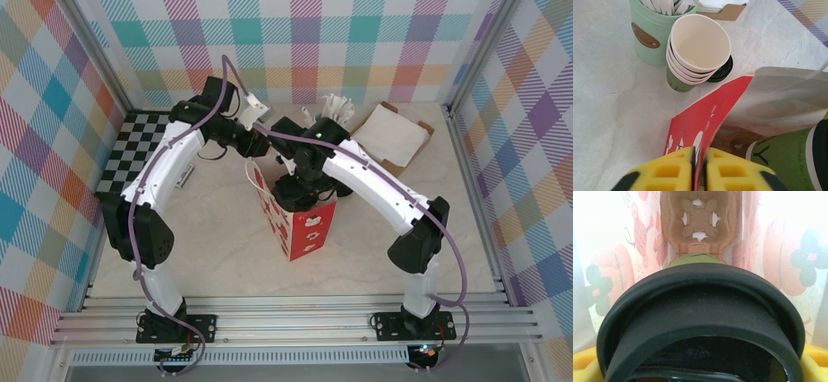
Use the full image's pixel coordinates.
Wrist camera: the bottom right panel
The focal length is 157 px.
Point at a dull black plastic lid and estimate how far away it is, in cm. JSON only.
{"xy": [700, 306], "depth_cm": 5.0}
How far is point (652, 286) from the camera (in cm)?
5.5
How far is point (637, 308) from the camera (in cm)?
6.1
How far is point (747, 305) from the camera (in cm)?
5.5
